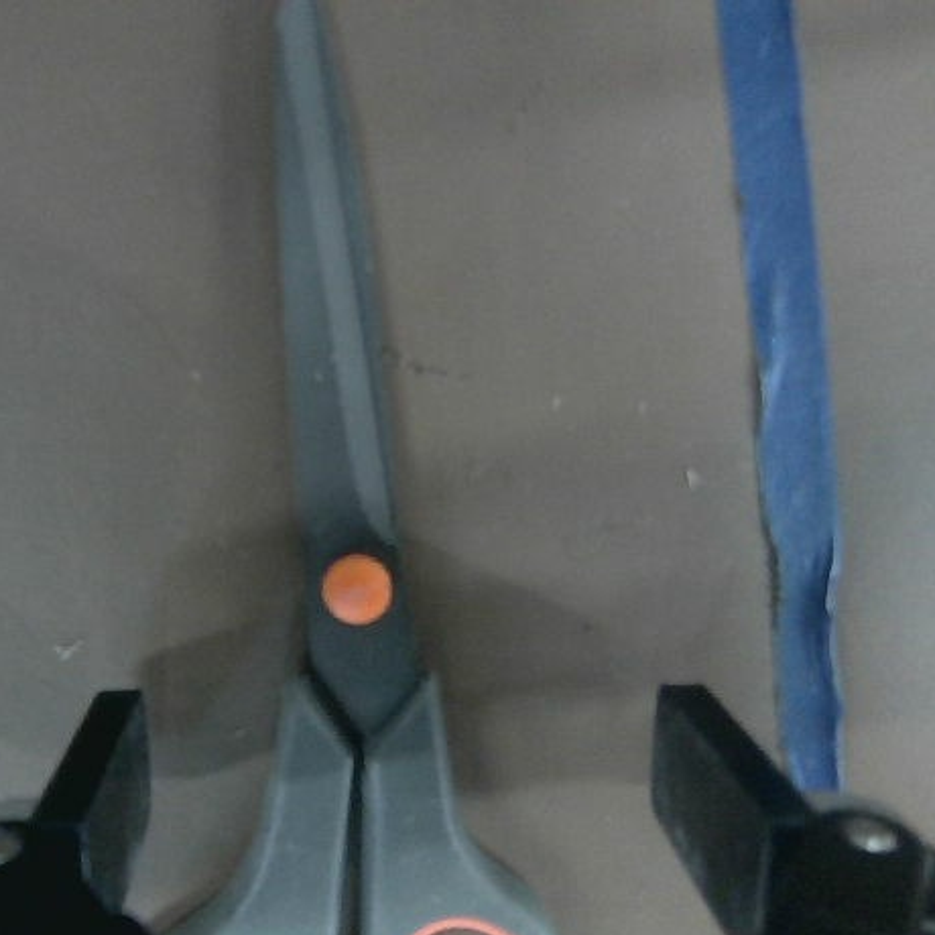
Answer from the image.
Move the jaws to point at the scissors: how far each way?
Left by 0.6 cm, down by 1.4 cm
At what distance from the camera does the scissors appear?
14.1 cm
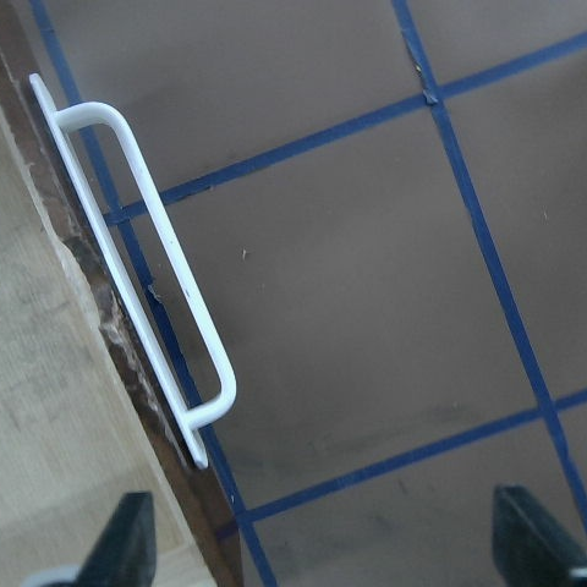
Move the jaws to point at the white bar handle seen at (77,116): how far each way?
Left by 10.5 cm, up by 12.9 cm
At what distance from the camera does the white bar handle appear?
26.2 cm
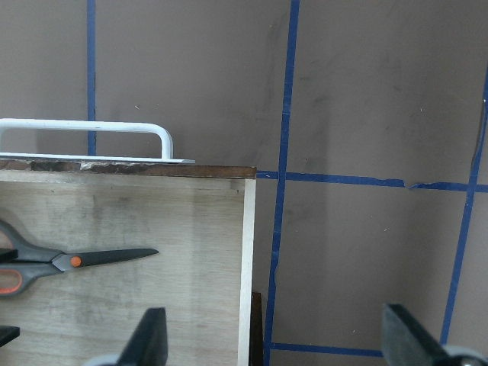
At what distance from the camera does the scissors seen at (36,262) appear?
34.1 cm
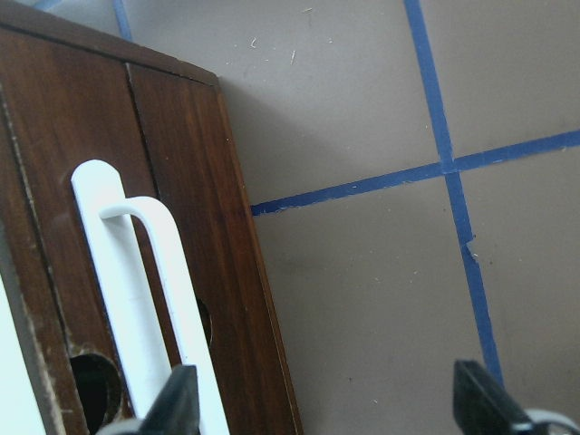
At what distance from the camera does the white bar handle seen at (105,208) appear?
18.9 cm
